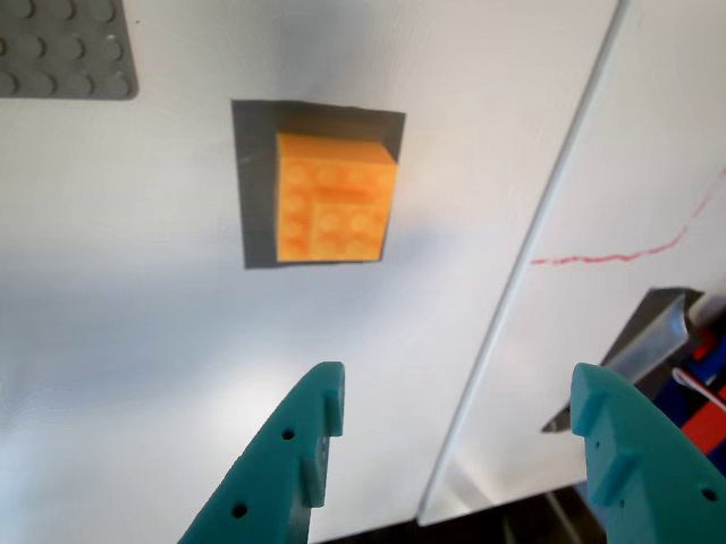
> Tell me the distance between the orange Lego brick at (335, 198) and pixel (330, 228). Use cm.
0.7 centimetres
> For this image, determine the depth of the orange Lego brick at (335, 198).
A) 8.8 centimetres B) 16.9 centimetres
A
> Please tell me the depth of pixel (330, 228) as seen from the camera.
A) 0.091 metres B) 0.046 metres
A
